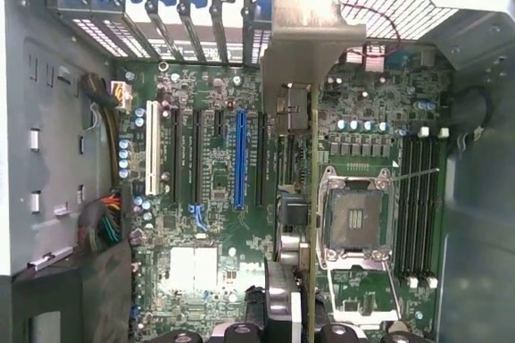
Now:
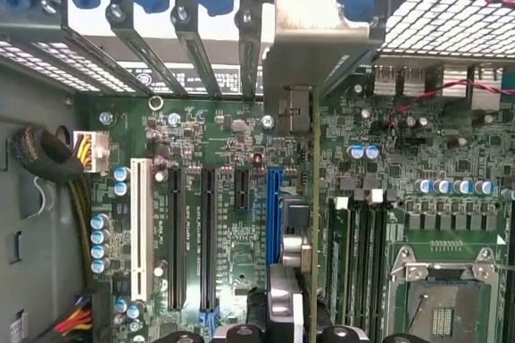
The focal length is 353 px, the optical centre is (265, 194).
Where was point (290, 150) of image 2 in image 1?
[252, 99]
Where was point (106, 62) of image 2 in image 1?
[138, 34]
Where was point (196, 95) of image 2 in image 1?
[190, 61]
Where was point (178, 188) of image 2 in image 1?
[178, 122]
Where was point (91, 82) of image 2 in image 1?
[125, 49]
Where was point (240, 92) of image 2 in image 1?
[219, 60]
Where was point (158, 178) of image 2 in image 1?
[164, 114]
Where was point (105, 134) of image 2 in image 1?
[129, 86]
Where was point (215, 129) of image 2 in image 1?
[202, 85]
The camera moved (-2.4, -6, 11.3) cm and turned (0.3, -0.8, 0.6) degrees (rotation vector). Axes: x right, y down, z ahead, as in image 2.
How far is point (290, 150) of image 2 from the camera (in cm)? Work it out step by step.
In image 1: (252, 99)
Lens distortion: small
Corrected for the turn = (252, 99) rotated by (-0.3, 0.8, -0.6) degrees = (256, 101)
Disparity in y = 101 − 150 = -49 px
Pixels from centre = 101 − 194 = -93 px
Depth = (focal length × move down − pixels from centre × move ahead) / disparity = (353 × (-6) − (-93) × 11.3) / (-49) = (-2118 − (-1050.9)) / (-49) = -1067.1 / (-49) = 21.8 cm
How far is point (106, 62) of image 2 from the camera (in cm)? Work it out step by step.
In image 1: (138, 34)
Lens distortion: small
Corrected for the turn = (138, 34) rotated by (-0.3, 0.8, -0.6) degrees = (142, 38)
Disparity in x = 142 − 106 = 36 px
Pixels from centre = 142 − 265 = -123 px
Depth = (focal length × move right − pixels from centre × move ahead) / disparity = (353 × (-2.4) − (-123) × 11.3) / 36 = (-847.2 − (-1389.9)) / 36 = 542.7 / 36 = 15.1 cm
